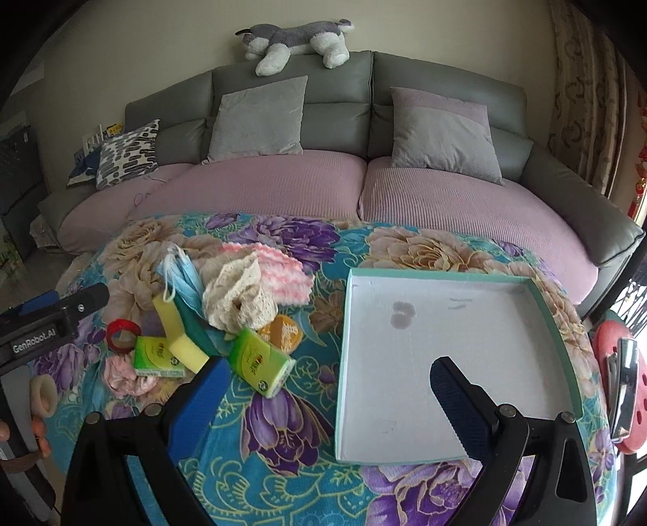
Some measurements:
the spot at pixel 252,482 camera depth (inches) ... 6.6
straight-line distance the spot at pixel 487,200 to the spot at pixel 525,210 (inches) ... 5.6
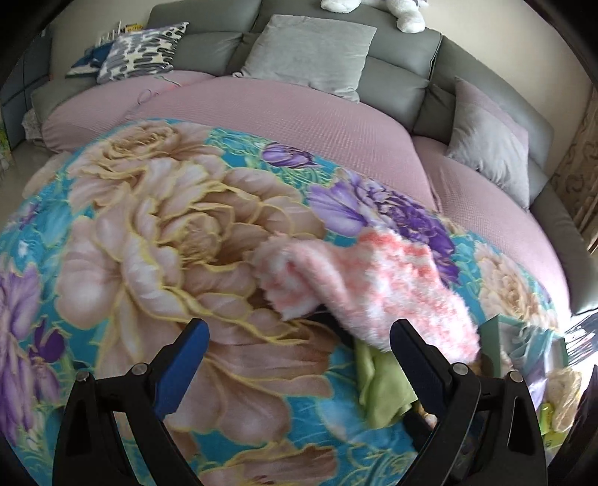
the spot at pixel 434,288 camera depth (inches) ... 5.6
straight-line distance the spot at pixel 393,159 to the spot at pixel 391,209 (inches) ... 7.0
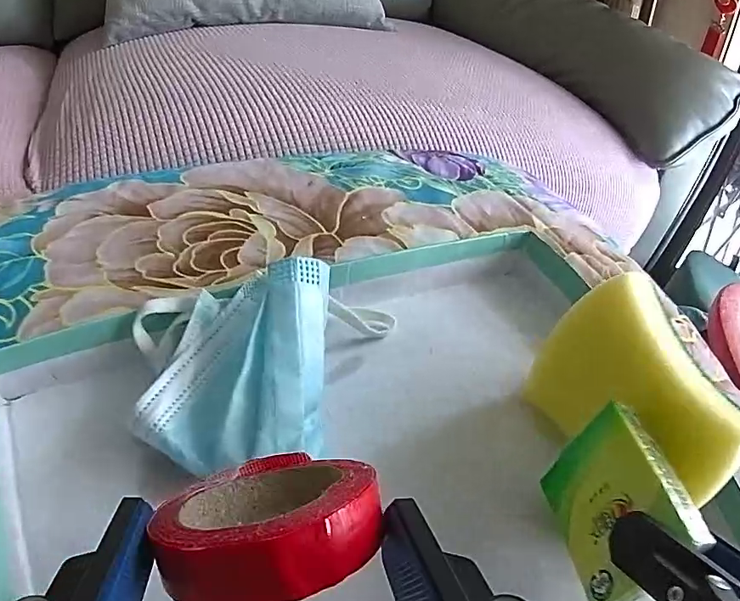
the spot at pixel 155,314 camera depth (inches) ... 7.8
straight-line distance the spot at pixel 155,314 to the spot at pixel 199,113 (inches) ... 11.5
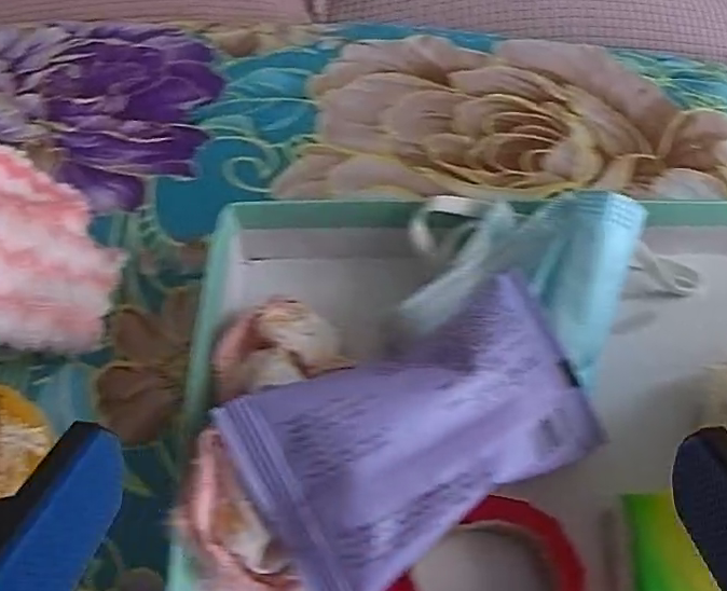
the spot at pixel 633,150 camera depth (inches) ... 11.9
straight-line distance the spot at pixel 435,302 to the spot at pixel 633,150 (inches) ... 6.2
